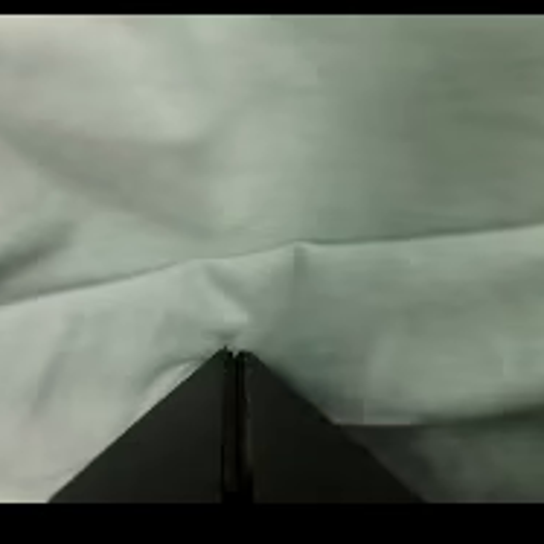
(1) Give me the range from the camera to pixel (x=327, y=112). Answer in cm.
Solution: 13.6
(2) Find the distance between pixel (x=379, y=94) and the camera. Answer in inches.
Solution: 5.3
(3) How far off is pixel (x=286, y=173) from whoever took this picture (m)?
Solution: 0.137
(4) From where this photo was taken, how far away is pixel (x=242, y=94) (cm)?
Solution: 13.9
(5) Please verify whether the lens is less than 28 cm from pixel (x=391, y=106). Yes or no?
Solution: Yes
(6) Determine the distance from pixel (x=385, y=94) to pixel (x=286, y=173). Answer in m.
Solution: 0.024
